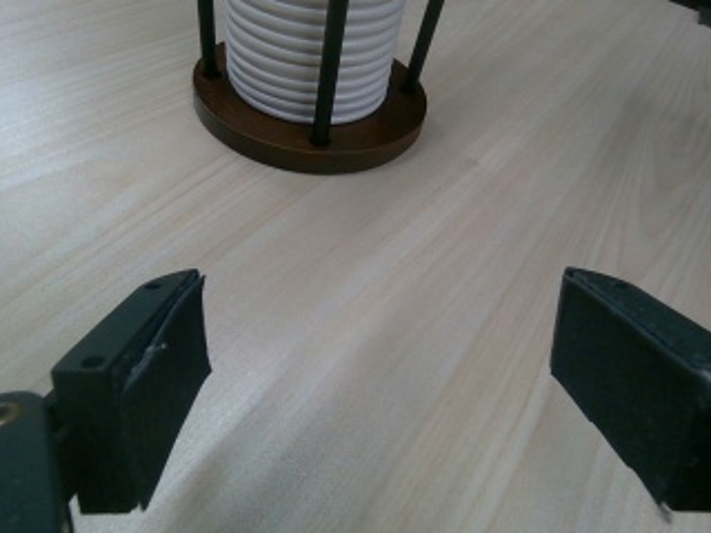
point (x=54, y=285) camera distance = 13.8 cm.
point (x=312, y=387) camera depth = 13.4 cm.
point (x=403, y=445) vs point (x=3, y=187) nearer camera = Point (x=403, y=445).
